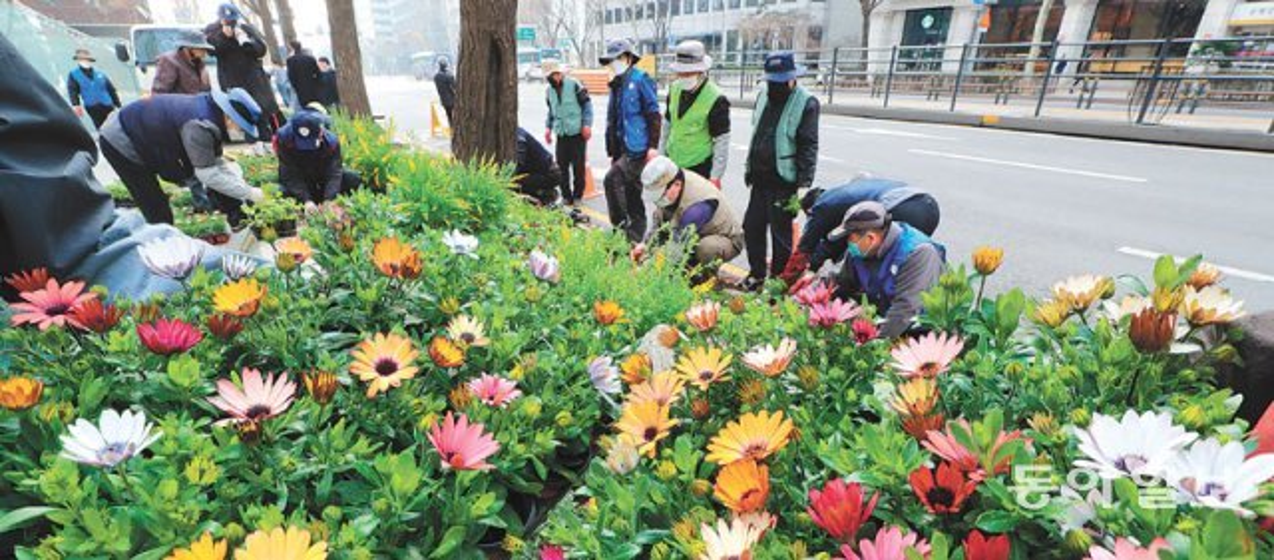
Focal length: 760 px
Q: The blue jacket at [839, 208] — how long is it? Answer in meters.
A: About 0.70 meters.
